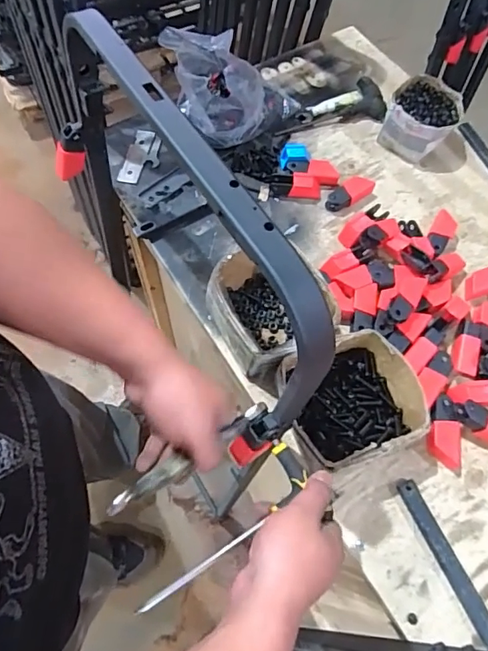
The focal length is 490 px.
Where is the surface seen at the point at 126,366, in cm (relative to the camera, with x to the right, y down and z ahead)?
(-10.1, 3.3, 41.6)

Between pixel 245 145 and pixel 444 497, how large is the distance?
2.022 ft

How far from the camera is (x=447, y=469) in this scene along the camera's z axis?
2.097 feet

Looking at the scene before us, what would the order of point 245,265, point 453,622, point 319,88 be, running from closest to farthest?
point 453,622 < point 245,265 < point 319,88

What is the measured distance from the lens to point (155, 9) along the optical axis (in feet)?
5.999

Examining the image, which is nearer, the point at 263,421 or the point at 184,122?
the point at 184,122

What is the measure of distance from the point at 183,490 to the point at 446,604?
2.755 ft

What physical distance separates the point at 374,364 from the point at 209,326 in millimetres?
232

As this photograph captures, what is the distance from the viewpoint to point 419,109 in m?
0.820

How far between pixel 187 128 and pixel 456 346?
0.472m

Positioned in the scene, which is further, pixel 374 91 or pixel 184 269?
pixel 374 91

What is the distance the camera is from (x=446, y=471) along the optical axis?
63.9cm

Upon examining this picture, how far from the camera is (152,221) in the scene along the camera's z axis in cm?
75.5

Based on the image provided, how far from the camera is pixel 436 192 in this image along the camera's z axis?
82.5cm

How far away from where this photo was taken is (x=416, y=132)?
79.4 centimetres

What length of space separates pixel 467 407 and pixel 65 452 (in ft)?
1.583

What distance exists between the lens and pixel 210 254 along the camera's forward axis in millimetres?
762

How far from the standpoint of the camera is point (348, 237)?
0.749 meters

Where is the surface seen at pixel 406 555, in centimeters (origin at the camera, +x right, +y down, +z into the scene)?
(18.7, 26.4, 59.8)

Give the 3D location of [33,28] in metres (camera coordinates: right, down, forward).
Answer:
(-0.372, -0.525, 0.803)

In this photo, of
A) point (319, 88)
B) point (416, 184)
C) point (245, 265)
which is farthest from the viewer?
point (319, 88)

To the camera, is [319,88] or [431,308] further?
[319,88]

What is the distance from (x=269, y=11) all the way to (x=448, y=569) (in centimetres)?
110.8
